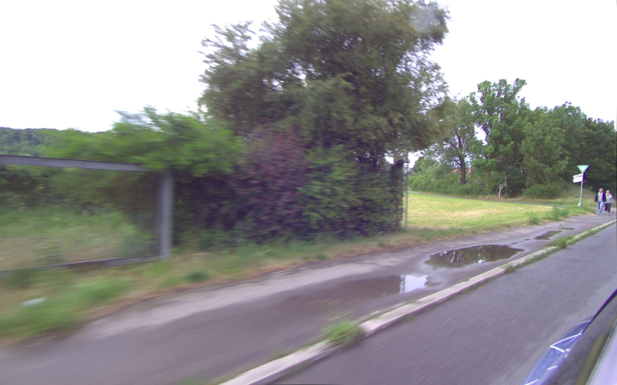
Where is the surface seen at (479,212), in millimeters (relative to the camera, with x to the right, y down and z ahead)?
(11027, 1421, 20058)

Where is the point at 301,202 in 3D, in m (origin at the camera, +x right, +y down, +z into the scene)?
(-0.05, 0.30, 7.09)

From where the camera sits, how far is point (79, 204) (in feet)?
16.4

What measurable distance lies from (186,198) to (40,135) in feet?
8.52

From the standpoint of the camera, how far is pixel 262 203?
265 inches

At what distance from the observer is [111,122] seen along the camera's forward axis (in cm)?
590

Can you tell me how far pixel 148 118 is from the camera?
5884 millimetres

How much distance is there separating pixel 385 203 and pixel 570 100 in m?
49.5

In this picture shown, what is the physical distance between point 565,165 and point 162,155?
44.1 m

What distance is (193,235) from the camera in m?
6.25

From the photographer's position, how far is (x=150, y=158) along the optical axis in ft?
18.0

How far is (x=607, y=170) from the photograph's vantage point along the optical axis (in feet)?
126

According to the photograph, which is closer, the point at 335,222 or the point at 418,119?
the point at 335,222

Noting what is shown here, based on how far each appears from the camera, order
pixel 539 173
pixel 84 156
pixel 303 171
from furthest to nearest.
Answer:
pixel 539 173 → pixel 303 171 → pixel 84 156

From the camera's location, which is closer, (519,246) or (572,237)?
(519,246)

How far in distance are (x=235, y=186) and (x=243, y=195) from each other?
1.02 ft

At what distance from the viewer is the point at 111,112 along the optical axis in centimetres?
570

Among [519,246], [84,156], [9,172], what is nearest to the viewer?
[9,172]

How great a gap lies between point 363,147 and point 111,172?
569 centimetres

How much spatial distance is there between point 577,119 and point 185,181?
1967 inches

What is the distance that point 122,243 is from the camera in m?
6.07

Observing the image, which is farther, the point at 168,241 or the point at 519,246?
the point at 519,246

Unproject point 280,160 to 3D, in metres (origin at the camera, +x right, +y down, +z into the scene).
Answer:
(-0.51, -0.58, 6.87)
